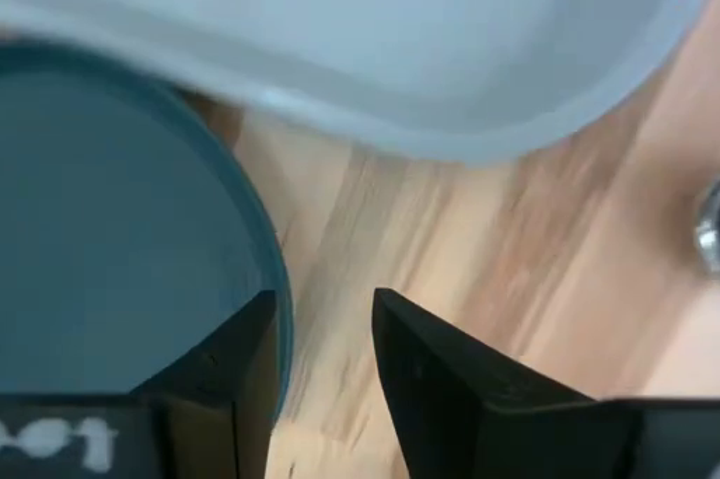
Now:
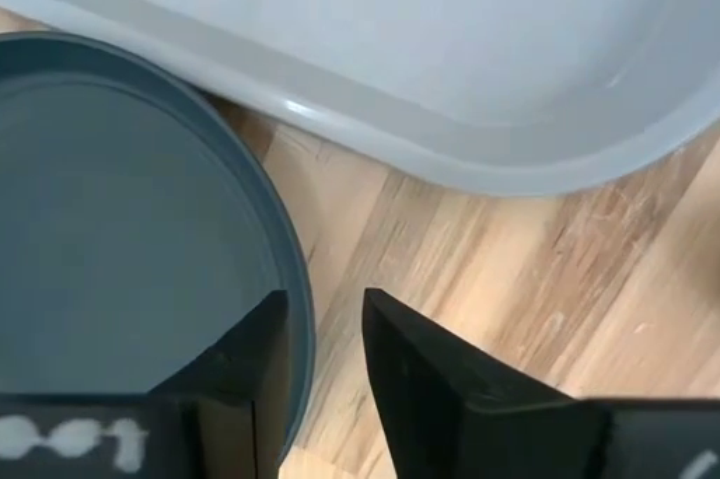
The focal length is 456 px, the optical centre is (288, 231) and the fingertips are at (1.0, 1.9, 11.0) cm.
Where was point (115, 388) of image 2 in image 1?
[100, 386]
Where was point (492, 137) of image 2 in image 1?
[450, 106]
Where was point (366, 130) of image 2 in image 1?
[337, 115]
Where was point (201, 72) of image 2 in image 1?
[181, 72]
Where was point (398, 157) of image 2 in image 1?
[366, 135]
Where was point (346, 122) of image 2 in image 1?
[319, 108]
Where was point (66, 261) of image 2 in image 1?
[51, 257]
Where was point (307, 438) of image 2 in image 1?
[295, 412]
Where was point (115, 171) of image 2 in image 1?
[95, 170]
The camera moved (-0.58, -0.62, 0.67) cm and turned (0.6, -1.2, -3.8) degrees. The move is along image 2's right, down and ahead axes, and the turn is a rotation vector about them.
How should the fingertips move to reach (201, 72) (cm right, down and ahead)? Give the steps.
Same point in image 1: (181, 72)
Lens distortion: small
With the camera's turn undone = (181, 72) rotated by (-0.6, 1.2, 3.8) degrees = (202, 72)
Shift in x = 202 - 201 = 1 px, too small to triangulate
Estimated depth ≈ 14.6 cm
Right of the camera = (x - centre x) * depth / focal length = (201 - 288) * 14.6 / 456 = -2.8 cm
Down from the camera = (y - centre y) * depth / focal length = (72 - 231) * 14.6 / 456 = -5.1 cm
Offset = (right, down, depth) - fingertips = (-2.8, -5.1, 14.6) - (1.0, 1.9, 11.0) = (-3.8, -7.0, 3.6) cm
Between the fingers? no
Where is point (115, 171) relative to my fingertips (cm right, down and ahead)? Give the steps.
Same point in image 1: (95, 170)
Lens distortion: small
With the camera's turn undone = (95, 170) rotated by (-0.6, 1.2, 3.8) degrees = (111, 163)
Shift in y = 163 - 171 = -8 px, too small to triangulate
Estimated depth ≈ 16.5 cm
Right of the camera = (x - centre x) * depth / focal length = (115 - 288) * 16.5 / 456 = -6.3 cm
Down from the camera = (y - centre y) * depth / focal length = (171 - 231) * 16.5 / 456 = -2.2 cm
Offset = (right, down, depth) - fingertips = (-6.3, -2.2, 16.5) - (1.0, 1.9, 11.0) = (-7.3, -4.1, 5.5) cm
Between the fingers? no
